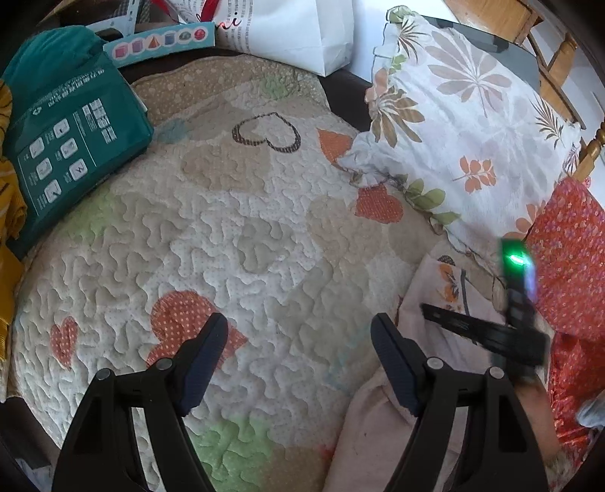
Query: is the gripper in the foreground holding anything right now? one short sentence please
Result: no, its black jaws are open and not gripping anything.
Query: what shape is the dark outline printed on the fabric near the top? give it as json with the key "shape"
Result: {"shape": "heart"}
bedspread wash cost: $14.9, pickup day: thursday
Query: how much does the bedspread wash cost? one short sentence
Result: the bedspread wash costs $14.9.
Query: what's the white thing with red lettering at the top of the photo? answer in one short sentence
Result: it's a white bag with red lettering on it.
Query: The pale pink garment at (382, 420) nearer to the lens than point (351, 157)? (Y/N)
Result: Y
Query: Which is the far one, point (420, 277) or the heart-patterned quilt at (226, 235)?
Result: point (420, 277)
